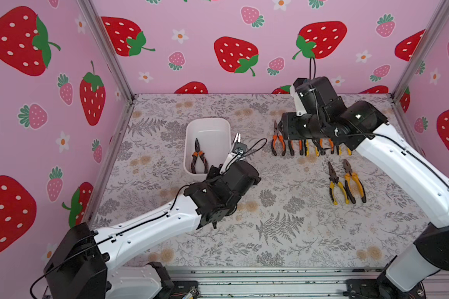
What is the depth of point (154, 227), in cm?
48.9
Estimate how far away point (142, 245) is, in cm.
46.7
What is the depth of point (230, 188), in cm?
60.1
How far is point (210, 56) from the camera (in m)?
1.125
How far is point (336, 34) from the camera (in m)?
1.049
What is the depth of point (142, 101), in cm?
121.5
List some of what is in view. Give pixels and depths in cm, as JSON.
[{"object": "amber black combination pliers", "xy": [349, 175], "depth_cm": 97.3}]
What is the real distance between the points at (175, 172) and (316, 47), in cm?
71.0
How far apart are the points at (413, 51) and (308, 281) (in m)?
0.918
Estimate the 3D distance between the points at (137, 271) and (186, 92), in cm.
80.2
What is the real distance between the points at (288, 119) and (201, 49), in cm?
59.5
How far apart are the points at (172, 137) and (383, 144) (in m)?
0.811
